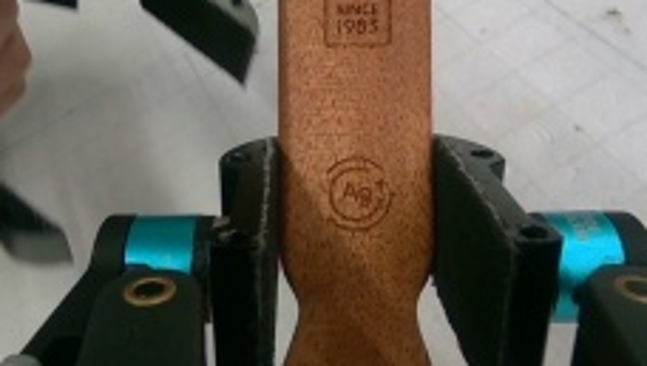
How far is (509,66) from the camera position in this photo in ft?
0.71

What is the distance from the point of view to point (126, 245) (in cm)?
7.4

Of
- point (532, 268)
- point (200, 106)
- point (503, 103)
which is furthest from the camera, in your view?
point (200, 106)

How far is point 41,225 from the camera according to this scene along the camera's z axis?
12.4cm

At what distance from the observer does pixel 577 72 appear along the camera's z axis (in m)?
0.21

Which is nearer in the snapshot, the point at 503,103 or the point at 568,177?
the point at 568,177

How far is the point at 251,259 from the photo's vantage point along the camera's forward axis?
6.9 cm

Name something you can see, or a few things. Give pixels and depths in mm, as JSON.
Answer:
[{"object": "wooden spatula", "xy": [356, 183], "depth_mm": 86}]

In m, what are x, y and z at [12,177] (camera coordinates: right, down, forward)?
(-0.130, -0.002, 0.250)

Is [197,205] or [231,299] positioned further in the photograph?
[197,205]

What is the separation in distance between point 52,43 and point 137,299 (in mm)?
272

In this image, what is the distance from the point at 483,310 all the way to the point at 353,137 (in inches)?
1.13

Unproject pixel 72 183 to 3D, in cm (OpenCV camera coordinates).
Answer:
(-9.9, 0.0, 23.9)

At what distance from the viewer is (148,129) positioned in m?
0.24

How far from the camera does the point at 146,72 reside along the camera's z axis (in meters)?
0.27

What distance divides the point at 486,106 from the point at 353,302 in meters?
0.14

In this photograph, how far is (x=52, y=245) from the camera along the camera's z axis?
4.97 inches

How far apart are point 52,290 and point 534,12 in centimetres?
19.9
